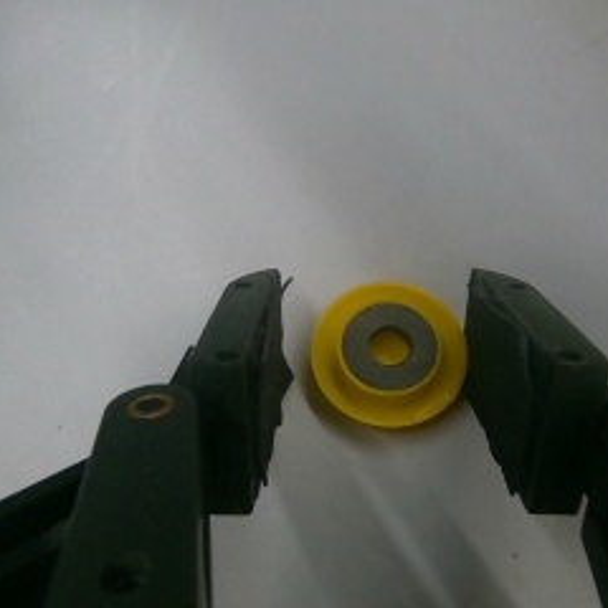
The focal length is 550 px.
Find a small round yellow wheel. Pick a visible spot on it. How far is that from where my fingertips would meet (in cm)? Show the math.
Where the fingertips would meet: at (374, 335), depth ≈ 11.2 cm
Small round yellow wheel: at (388, 343), depth ≈ 9.4 cm
Ahead = object depth − fingertip depth = 9.4 − 11.2 = -1.8 cm
Right of the fingertips ≈ 0.1 cm
Down from the fingertips ≈ 0.0 cm
Distance = √(ahead² + right² + down²) = √((-1.8)² + 0.1² + 0.0²) = 1.8 cm
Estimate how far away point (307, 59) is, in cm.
15.0
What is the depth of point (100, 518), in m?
0.051
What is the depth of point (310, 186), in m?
0.131
